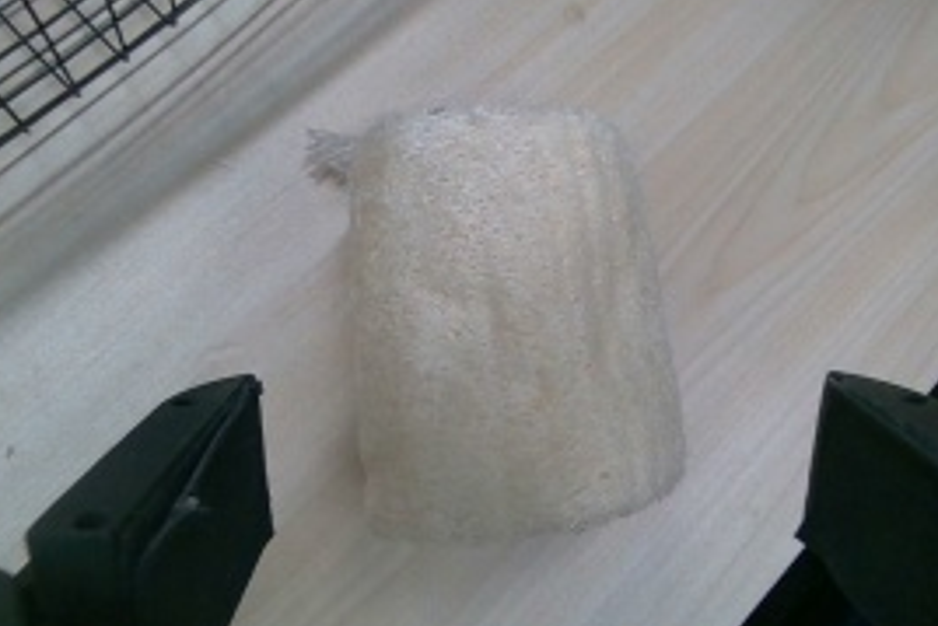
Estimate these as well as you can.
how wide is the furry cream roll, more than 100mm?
No.
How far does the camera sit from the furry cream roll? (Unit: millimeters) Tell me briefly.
It's 130mm away.
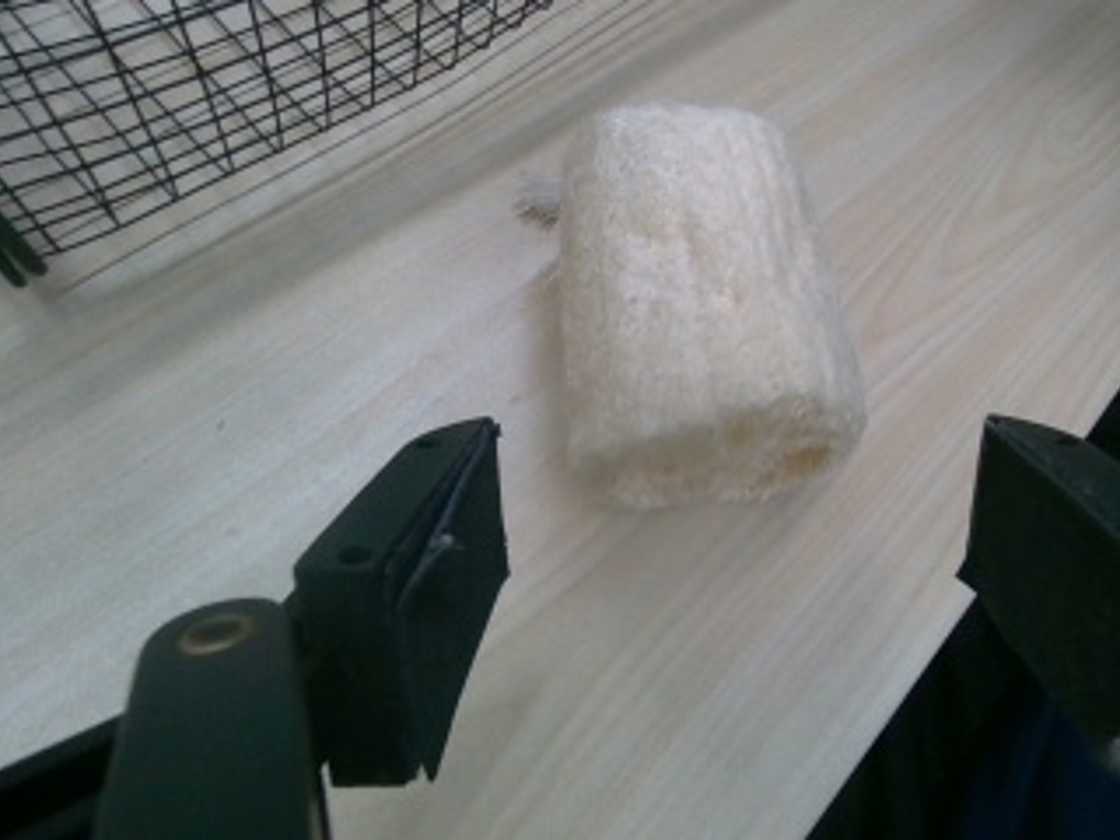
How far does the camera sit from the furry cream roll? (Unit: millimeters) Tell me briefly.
It's 142mm away.
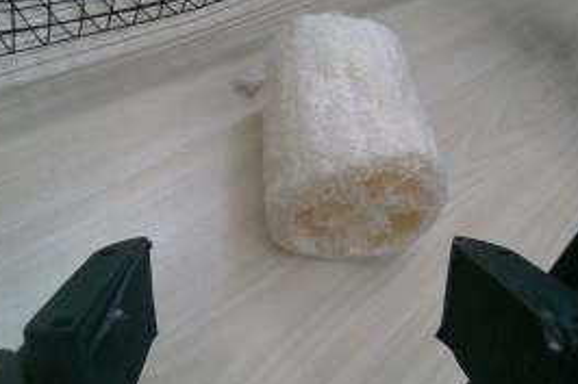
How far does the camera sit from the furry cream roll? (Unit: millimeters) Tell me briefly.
It's 143mm away.
